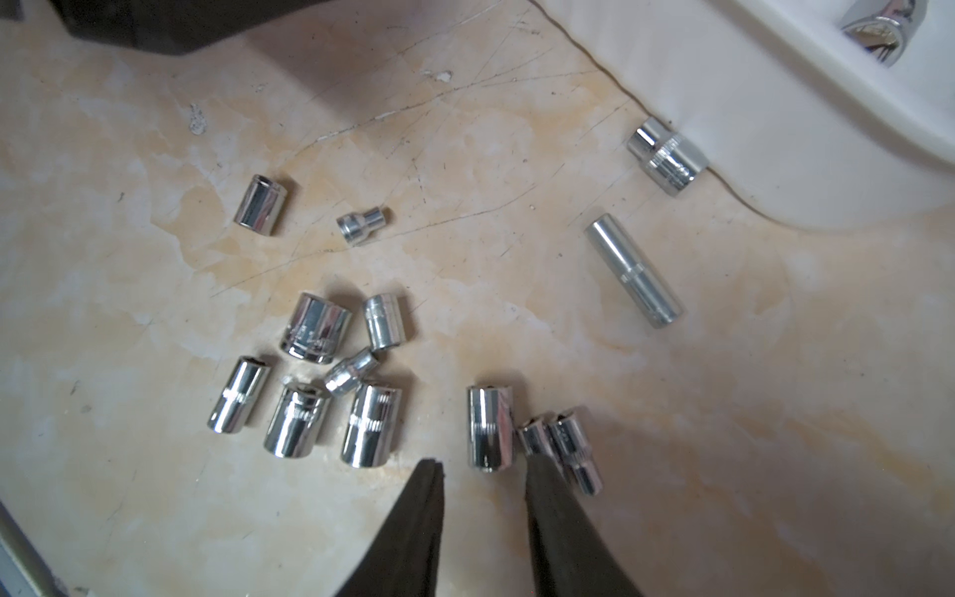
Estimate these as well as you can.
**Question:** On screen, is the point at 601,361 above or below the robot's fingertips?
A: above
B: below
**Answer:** A

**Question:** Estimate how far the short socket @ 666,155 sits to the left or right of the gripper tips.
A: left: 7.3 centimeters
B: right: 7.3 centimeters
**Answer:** B

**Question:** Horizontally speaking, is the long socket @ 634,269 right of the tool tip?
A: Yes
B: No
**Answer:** A

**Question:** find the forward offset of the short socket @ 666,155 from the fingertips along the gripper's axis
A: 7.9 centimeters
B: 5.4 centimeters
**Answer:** A

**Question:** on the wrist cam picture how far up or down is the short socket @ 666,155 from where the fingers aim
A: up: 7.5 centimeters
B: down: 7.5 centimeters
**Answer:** A

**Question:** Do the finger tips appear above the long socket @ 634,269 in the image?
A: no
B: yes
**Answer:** A

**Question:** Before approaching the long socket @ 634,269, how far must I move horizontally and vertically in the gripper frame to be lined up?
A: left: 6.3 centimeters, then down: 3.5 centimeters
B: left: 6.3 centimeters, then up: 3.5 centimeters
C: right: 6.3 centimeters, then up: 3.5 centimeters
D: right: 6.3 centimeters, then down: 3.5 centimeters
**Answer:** C

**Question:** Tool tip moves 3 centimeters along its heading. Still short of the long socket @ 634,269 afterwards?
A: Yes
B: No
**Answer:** A

